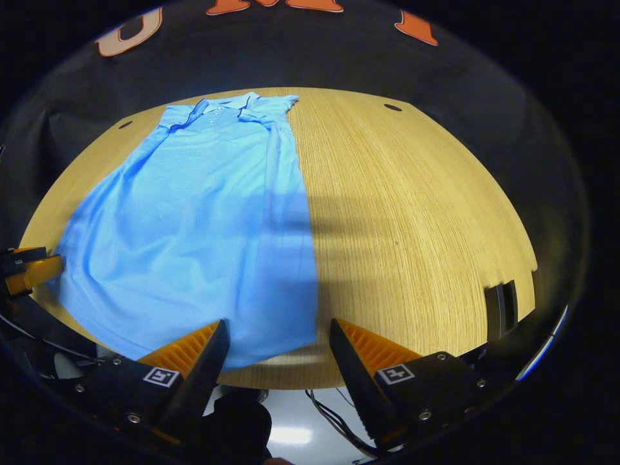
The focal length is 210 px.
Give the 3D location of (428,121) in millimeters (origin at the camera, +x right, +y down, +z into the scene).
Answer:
(354, -351, 435)

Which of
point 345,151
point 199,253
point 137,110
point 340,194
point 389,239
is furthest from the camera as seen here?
point 137,110

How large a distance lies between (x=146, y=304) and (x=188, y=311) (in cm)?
4.1

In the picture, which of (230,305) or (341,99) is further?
(341,99)

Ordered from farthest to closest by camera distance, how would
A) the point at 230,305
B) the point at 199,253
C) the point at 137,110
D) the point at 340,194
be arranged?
the point at 137,110, the point at 340,194, the point at 199,253, the point at 230,305

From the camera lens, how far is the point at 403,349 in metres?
0.093

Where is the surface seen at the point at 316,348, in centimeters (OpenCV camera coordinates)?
(0.8, 9.3, 12.7)

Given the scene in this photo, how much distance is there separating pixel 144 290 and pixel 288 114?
1.287ft

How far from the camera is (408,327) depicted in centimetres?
13.8

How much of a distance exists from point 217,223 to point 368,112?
43.2 cm

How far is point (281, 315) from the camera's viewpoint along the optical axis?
0.136 metres

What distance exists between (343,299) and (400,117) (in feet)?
1.649

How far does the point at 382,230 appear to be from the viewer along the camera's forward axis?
0.625 ft

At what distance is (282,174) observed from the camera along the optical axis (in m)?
0.215

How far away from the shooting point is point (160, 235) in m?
0.158

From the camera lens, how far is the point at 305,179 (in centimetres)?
22.1

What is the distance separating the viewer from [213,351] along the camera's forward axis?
0.092 meters

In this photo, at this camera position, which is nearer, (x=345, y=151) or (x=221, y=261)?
(x=221, y=261)

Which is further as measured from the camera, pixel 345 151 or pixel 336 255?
pixel 345 151

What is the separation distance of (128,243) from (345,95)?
629 millimetres

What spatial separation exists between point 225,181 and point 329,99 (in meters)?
0.416

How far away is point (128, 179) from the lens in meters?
0.195

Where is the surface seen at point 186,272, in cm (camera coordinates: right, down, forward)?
(-9.8, 3.7, 14.4)
